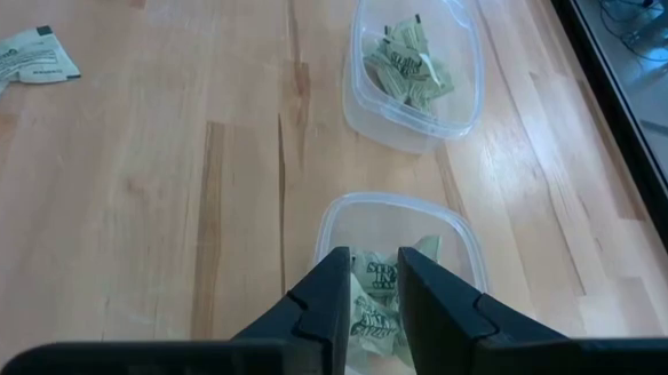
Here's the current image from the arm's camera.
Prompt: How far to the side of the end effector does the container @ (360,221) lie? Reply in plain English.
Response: Best guess: 0.4 centimeters left.

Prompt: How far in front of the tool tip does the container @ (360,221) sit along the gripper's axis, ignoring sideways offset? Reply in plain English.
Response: About 7.1 centimeters.

